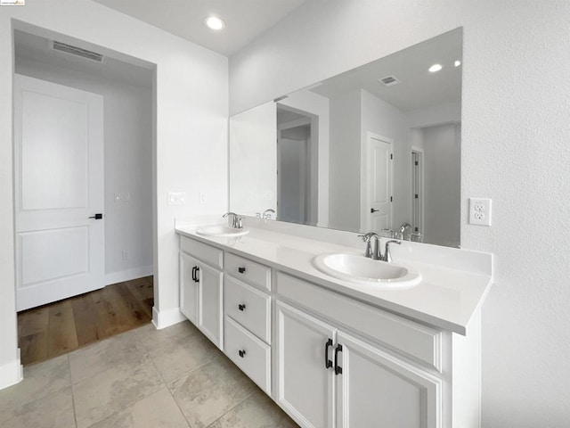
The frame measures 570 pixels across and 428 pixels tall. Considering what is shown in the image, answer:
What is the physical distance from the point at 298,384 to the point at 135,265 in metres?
3.01

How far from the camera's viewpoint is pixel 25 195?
2.43 meters

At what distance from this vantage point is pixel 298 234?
6.45 feet

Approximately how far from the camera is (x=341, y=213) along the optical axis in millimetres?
1708

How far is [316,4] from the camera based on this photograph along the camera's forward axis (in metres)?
1.73

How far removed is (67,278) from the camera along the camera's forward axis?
2.72 metres

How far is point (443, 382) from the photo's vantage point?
78 centimetres

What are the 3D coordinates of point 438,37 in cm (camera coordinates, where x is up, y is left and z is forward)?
(82, -72, 121)

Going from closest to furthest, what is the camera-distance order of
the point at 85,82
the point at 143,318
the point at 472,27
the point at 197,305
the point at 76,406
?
1. the point at 472,27
2. the point at 76,406
3. the point at 197,305
4. the point at 143,318
5. the point at 85,82

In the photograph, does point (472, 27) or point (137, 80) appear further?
point (137, 80)

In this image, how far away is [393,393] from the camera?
2.90 ft

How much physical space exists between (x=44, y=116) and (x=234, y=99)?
1.83 metres

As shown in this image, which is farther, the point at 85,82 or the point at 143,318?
the point at 85,82

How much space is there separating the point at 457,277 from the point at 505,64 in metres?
0.88

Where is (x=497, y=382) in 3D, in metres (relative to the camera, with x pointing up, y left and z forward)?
(-0.71, -0.89, 1.09)

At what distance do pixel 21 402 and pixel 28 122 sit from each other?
2.32 meters

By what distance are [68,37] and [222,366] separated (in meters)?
2.47

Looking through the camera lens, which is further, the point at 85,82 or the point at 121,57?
the point at 85,82

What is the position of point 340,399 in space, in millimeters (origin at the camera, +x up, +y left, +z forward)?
(-729, -220, 1027)

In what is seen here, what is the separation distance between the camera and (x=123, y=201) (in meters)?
3.30

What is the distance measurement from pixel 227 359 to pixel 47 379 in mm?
1101

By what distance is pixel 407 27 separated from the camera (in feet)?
4.26

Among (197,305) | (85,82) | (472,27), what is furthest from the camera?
(85,82)
